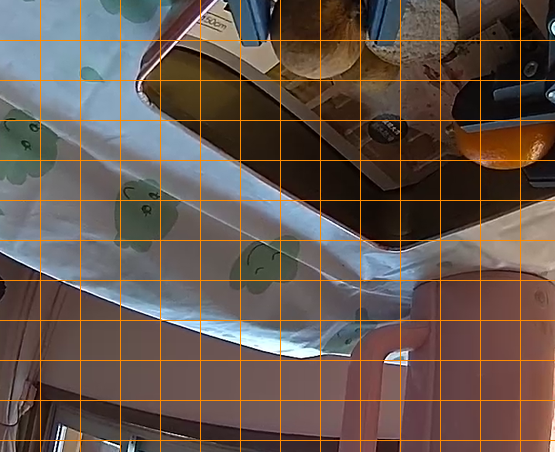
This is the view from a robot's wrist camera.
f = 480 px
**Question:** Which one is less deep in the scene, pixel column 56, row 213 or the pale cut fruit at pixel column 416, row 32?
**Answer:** the pale cut fruit at pixel column 416, row 32

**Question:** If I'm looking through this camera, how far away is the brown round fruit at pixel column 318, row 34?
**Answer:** ~4.2 in

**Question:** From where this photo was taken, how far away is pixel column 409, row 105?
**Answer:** ~7.9 in

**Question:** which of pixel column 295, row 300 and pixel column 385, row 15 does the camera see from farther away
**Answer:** pixel column 295, row 300

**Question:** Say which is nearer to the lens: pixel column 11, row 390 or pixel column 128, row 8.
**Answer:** pixel column 128, row 8

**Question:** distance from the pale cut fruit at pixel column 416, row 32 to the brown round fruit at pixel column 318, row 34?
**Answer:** ~1.8 in

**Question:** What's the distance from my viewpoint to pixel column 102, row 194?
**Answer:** ~11.5 in

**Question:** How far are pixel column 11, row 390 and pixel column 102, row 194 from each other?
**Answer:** ~80.2 in

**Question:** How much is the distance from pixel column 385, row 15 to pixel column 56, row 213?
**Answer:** ~10.1 in

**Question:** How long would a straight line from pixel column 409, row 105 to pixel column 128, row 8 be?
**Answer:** ~5.2 in

